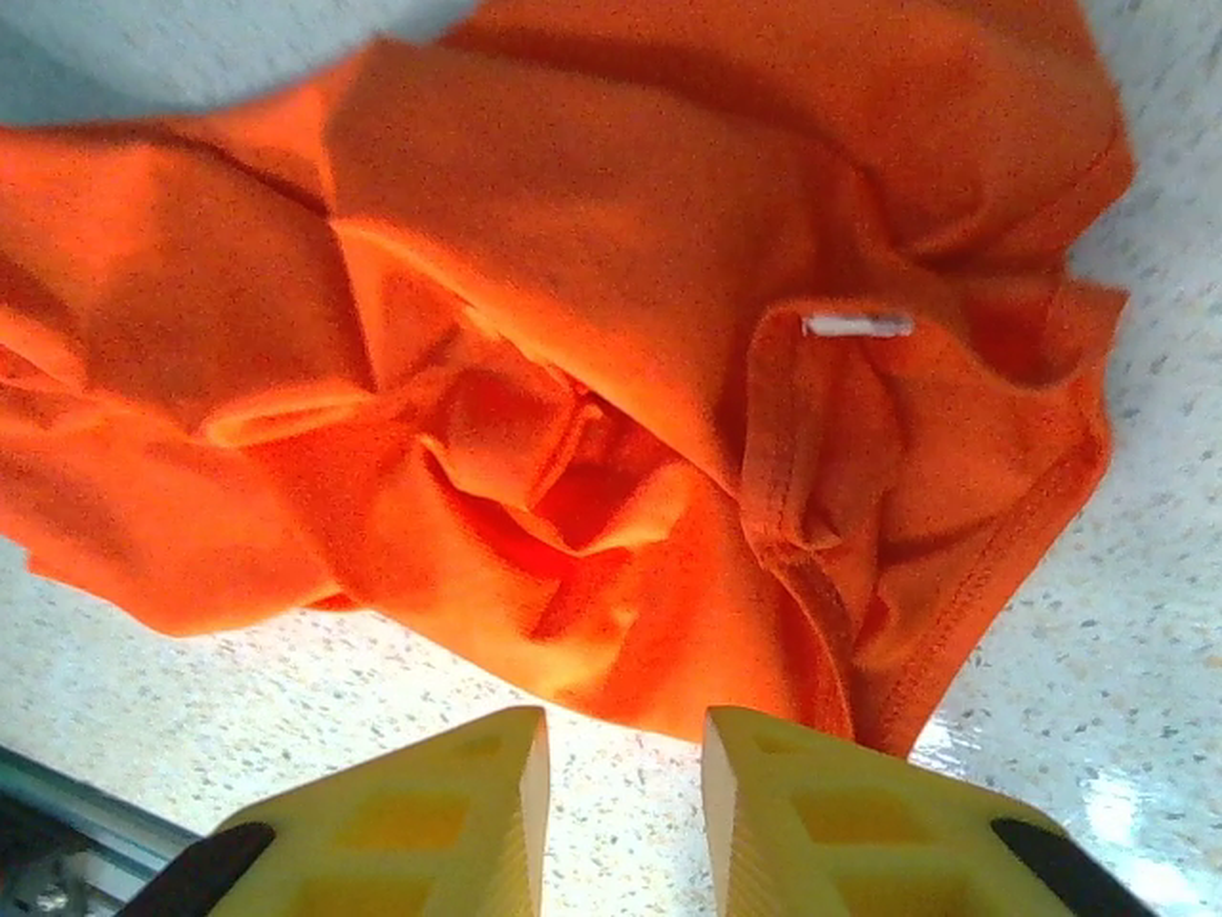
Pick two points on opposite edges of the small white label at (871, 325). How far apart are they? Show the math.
Actual span ≈ 2.6 cm
Opposite edges: (802, 325), (911, 325)
Span in the image = 911 - 802 = 109 px
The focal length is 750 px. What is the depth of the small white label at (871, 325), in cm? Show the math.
Depth = focal length × actual span / span in the image = 750 × 2.6 / 109 = 17.9 cm
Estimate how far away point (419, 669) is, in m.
0.305
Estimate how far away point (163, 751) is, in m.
0.380
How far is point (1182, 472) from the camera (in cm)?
19.3
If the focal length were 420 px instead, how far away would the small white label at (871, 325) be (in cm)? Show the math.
Depth = focal length × actual span / span in the image = 420 × 2.6 / 109 = 10.0 cm
